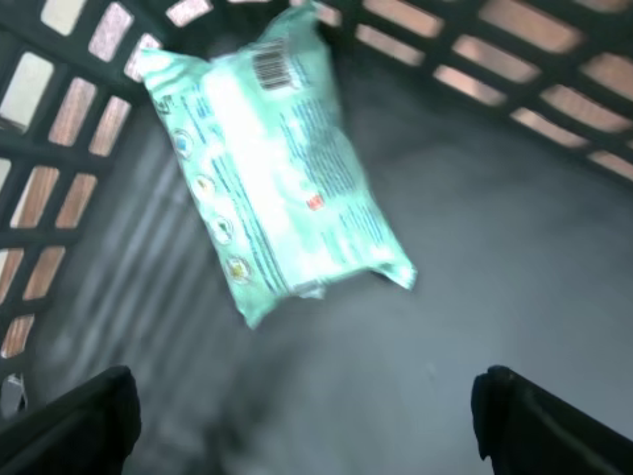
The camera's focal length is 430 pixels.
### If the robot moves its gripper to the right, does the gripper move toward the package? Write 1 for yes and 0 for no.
0

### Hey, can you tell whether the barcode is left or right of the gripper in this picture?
left

